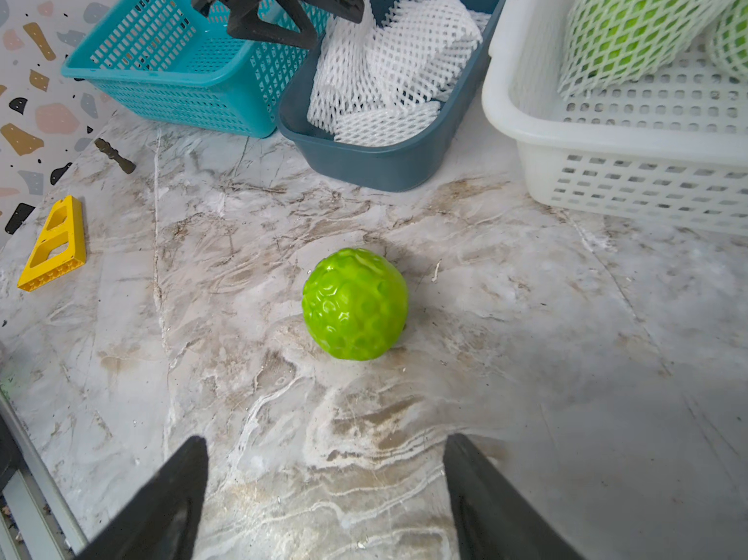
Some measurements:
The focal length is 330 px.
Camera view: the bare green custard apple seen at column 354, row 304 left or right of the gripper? right
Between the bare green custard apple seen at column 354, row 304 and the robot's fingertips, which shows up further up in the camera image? the bare green custard apple seen at column 354, row 304
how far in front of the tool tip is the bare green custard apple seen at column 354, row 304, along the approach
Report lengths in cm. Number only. 11
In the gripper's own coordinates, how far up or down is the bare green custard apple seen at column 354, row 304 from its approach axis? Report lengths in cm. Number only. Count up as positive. -2
